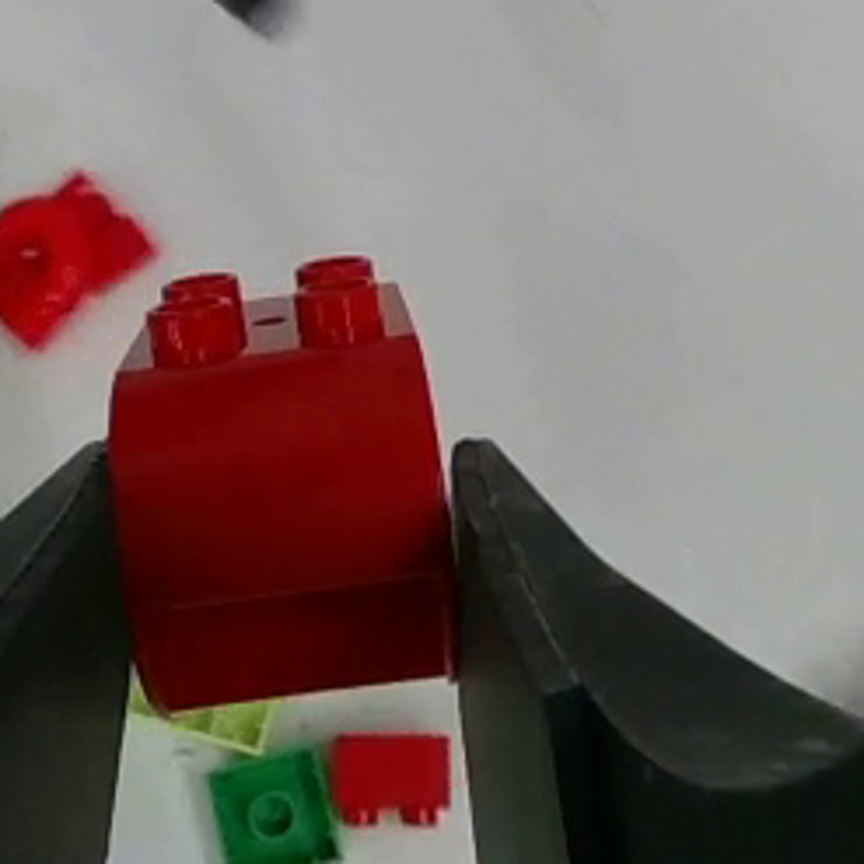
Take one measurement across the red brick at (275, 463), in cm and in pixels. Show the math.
Actual span ≈ 4.4 cm
Endpoints: (254, 300), (306, 695)
Span in pixels = √((306 − 254)² + (695 − 300)²) = 398 px
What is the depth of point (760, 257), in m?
0.450
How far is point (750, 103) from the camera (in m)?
0.470
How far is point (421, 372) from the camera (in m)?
0.136
